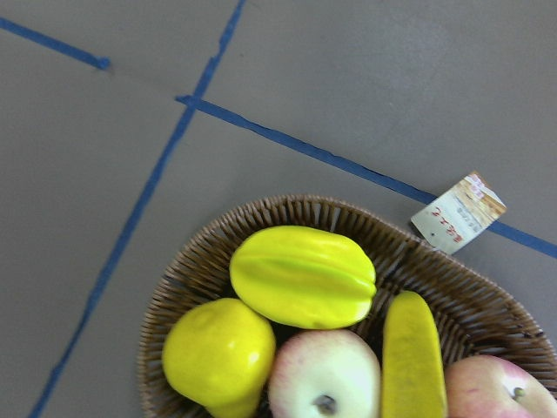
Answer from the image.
(1) Tell me the distance from the camera to point (14,340). Give it in meters. Roughly is fine. Leave out the unit.
Solution: 0.34
(2) Tell me the distance from the camera to point (450,148). Give it in meters. Roughly is fine. Leave out the unit.
Solution: 0.35
(3) Tell me the distance from the camera to point (194,317). Give it in meters. Roughly is fine. Leave out the unit.
Solution: 0.28
(4) Tell me the distance from the camera to point (426,79). Give it in meters. Roughly is fine. Leave out the unit.
Solution: 0.36
(5) Tell me the distance from the camera to point (307,360). Give it in meters. Roughly is fine. Leave out the unit.
Solution: 0.25
(6) Tell me the distance from the camera to point (244,207). Give it in meters. Roughly is fine. Leave out the unit.
Solution: 0.30
